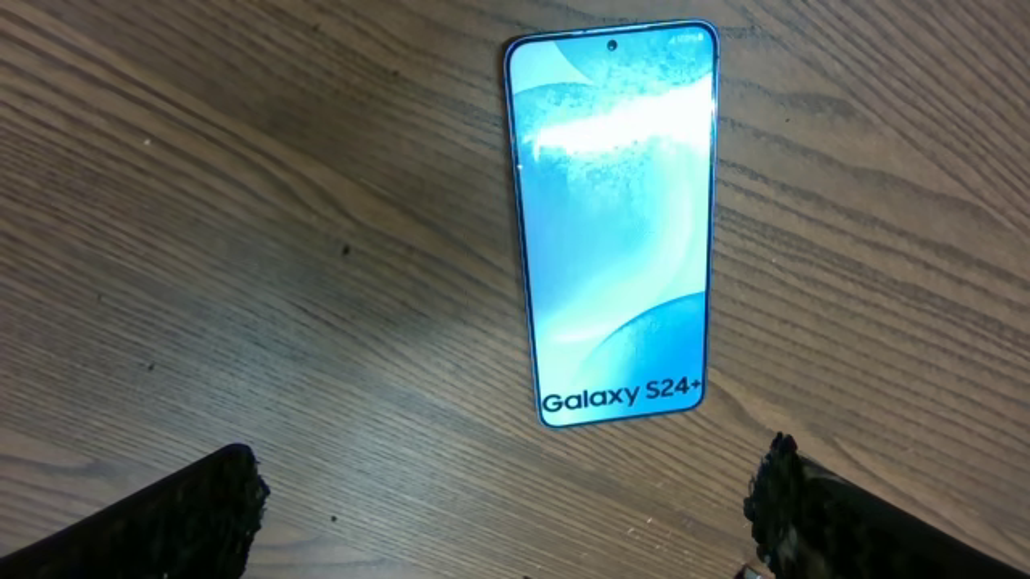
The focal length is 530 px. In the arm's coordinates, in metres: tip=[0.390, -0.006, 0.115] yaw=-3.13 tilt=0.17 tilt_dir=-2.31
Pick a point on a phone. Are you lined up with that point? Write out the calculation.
Phone: at (613, 87)
Spot straight below the gripper: (479, 275)
Error right in the picture ≈ 0.047 m
Error up in the picture ≈ 0.071 m
Picture right, in the arm's axes = (cos(yaw), sin(yaw)) = (cos(-3.13), sin(-3.13)) = (-1.000, -0.012)
Picture up, in the arm's axes = (-sin(yaw), cos(yaw)) = (0.012, -1.000)
Move = error right × picture right + error up × picture up = 0.047 × (-1.000, -0.012) + 0.071 × (0.012, -1.000) = (-0.046, -0.072) m
Goal = tip + move = (0.390, -0.006) + (-0.046, -0.072) = (0.344, -0.078) m
Length of the move = √((-0.046)² + (-0.072)²) = 0.085 m
Lined up (within 0.02 m)? 0.085 ≥ 0.02, so no
